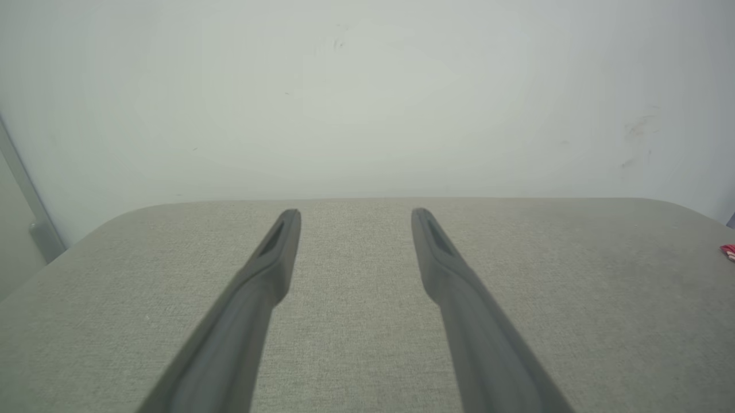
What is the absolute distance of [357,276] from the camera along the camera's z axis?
0.313m

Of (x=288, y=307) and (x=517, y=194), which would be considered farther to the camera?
(x=517, y=194)

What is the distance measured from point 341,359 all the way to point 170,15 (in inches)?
25.13

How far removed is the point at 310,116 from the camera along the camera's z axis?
0.601 metres

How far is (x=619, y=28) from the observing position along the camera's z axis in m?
0.567

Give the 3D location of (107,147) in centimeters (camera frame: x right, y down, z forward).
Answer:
(-56.6, -10.6, 59.9)

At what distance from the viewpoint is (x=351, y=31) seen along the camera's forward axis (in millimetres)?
538

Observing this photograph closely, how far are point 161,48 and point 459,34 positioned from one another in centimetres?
57.9

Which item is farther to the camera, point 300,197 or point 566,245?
point 300,197

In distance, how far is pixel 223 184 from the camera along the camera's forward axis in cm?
65.4

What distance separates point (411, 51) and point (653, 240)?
513 millimetres

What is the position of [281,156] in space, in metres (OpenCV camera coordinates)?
(-0.188, -0.089, 0.633)

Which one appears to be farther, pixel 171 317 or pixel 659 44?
pixel 659 44

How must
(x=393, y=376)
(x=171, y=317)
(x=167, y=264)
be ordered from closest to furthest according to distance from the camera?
1. (x=393, y=376)
2. (x=171, y=317)
3. (x=167, y=264)

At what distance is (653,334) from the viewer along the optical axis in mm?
251

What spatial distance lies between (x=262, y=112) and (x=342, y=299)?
1.499 feet

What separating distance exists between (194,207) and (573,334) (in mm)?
549

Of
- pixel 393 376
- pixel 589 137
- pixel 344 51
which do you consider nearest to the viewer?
pixel 393 376

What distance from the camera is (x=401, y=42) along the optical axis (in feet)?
1.814

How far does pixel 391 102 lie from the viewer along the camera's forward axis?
0.601 metres

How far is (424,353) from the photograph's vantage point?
0.771 feet

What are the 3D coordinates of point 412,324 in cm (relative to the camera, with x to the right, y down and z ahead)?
(4.3, 11.9, 25.9)

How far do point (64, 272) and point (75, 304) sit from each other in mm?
86
